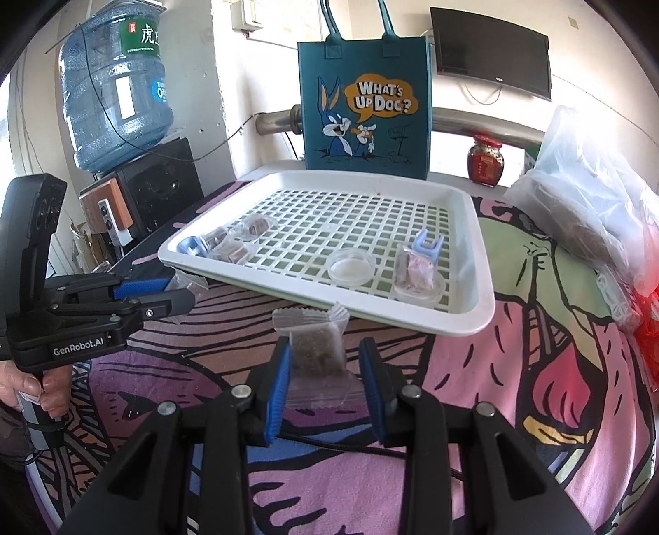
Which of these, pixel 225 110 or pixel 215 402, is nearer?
pixel 215 402

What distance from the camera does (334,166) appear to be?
1.584 ft

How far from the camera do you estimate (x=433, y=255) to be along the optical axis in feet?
0.65

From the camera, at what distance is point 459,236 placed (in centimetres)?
23.4

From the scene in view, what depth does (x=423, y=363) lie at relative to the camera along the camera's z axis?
0.15m

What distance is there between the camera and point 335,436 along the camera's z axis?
122 mm

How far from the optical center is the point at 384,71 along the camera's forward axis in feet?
1.11

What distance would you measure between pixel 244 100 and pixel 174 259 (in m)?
0.50

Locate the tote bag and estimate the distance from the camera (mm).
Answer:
(365, 103), 392 mm

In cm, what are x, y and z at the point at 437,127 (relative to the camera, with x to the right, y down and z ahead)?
(23.9, -32.6, 43.8)

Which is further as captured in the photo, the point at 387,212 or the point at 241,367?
the point at 387,212

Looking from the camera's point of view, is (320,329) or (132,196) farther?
(132,196)

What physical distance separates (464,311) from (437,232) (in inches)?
5.05

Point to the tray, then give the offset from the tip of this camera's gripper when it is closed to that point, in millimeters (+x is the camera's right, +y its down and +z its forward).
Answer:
(474, 305), offset (95, -19, 15)

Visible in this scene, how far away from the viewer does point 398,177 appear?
12.78 inches

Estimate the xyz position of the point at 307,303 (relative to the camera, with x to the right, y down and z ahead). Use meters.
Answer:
(-0.012, 0.016, 0.161)

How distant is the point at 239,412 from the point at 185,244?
23.7cm

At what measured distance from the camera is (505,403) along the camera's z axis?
0.12 m

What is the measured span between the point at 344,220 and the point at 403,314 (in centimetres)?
17.0
